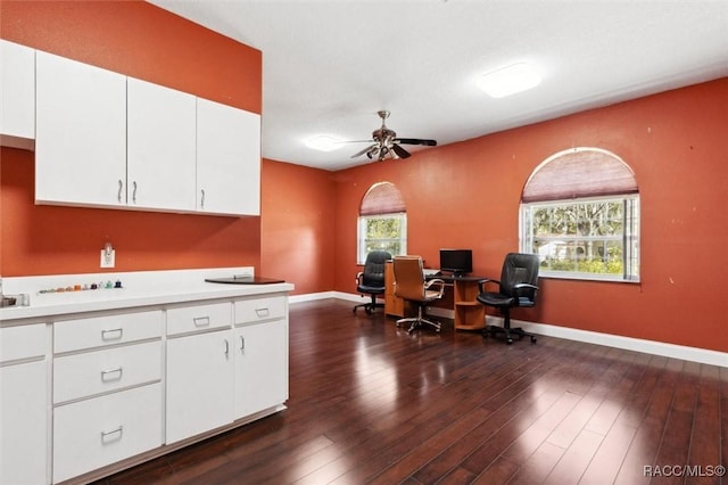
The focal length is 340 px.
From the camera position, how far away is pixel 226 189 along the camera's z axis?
2510mm

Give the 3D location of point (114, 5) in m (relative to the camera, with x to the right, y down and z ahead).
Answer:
(-1.62, -1.54, 2.21)

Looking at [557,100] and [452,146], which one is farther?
[452,146]

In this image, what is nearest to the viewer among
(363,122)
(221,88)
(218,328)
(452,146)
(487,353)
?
(218,328)

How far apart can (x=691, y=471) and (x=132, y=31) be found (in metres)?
4.25

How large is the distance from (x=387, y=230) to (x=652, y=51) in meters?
4.56

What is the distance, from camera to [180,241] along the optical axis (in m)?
2.53

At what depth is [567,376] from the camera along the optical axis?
3154 mm

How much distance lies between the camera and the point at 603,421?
7.66ft

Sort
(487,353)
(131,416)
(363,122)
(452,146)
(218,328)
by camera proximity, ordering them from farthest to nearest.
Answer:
(452,146)
(363,122)
(487,353)
(218,328)
(131,416)

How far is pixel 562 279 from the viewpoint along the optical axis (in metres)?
4.45

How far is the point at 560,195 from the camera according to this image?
4469mm

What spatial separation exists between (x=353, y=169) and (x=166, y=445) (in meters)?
6.13

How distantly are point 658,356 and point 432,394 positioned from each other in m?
2.77

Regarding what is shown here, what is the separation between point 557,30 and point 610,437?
115 inches

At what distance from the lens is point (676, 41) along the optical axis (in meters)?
2.80

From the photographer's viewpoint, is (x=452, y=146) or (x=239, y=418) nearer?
(x=239, y=418)

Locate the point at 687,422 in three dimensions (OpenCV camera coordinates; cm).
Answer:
(220, 122, 231)

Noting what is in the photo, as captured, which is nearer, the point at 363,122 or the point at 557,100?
the point at 557,100

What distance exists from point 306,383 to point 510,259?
317cm

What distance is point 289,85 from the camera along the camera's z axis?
365 cm

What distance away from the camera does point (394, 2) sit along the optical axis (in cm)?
236

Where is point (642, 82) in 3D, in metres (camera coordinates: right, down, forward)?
(2.88, -1.65, 3.53)
